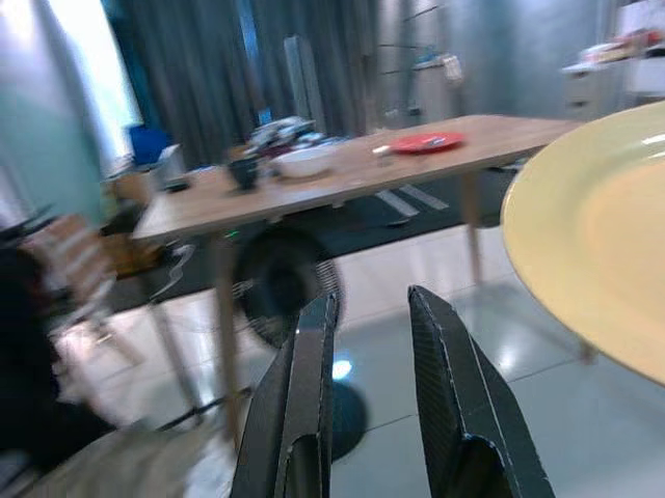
If I'm looking through this camera, how far away is the wooden worktop located at column 343, row 176?
A. 0.433 m
B. 0.931 m
C. 2.004 m
=> B. 0.931 m
If I'm looking through this camera, how far away is the white bowl located at column 303, row 161?
A. 1.318 m
B. 0.938 m
C. 1.851 m
D. 0.667 m
=> B. 0.938 m
If I'm looking through this camera, how far away is the red plate located at column 421, row 141?
A. 1.105 m
B. 3.626 m
C. 2.001 m
=> A. 1.105 m
If I'm looking through this camera, how far away is the dark cup located at column 243, row 171?
A. 0.092 m
B. 0.432 m
C. 0.200 m
D. 0.934 m
=> D. 0.934 m
